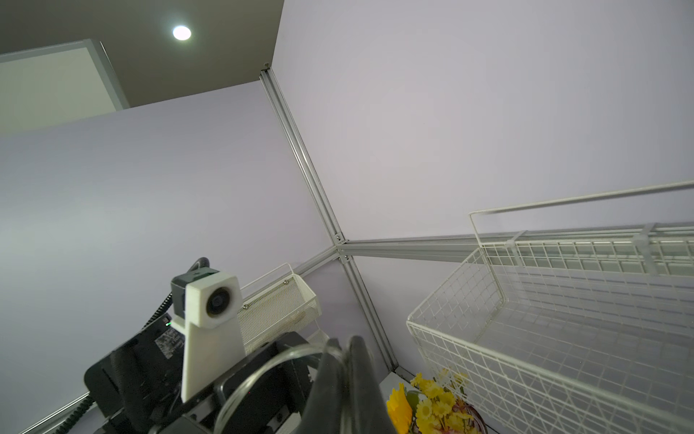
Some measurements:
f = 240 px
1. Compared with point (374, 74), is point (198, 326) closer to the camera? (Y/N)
Y
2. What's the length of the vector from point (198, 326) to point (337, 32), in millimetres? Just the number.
465
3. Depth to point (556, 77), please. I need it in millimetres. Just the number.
219
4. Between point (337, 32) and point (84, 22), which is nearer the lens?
point (337, 32)
